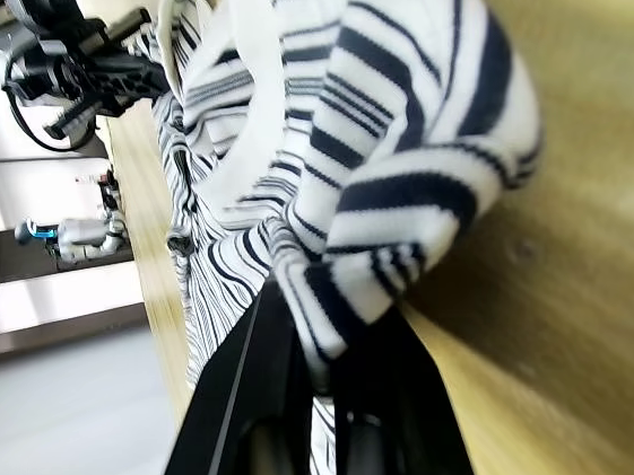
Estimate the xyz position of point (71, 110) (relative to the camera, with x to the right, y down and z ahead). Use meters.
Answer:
(-0.206, -0.107, 0.302)

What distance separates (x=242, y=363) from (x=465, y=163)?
0.190ft

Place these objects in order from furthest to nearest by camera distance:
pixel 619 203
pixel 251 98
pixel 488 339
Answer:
pixel 251 98
pixel 488 339
pixel 619 203

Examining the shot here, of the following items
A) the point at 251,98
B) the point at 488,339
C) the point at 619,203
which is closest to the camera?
the point at 619,203

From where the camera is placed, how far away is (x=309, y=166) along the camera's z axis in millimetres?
83

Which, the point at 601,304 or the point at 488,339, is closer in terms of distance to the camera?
the point at 601,304

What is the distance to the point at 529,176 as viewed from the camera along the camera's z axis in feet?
0.244

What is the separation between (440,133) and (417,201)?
0.050 feet

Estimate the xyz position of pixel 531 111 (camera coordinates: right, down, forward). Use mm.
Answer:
(45, -26, 70)

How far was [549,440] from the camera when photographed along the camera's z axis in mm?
77

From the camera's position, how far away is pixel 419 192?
7.2 centimetres

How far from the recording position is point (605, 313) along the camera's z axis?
6.5cm

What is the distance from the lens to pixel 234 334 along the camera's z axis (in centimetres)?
6.5

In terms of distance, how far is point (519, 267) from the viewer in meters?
0.079

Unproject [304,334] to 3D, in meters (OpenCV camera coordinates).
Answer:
(-0.002, 0.018, 0.064)

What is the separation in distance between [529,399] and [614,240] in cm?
4.3

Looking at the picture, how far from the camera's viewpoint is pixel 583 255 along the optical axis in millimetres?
67

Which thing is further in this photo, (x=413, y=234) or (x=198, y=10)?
(x=198, y=10)

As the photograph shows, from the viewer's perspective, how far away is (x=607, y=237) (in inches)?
2.50

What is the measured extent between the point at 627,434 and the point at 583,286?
0.031 m

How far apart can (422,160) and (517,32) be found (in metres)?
0.035

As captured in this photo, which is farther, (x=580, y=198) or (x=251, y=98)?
(x=251, y=98)

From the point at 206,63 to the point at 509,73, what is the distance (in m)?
0.137
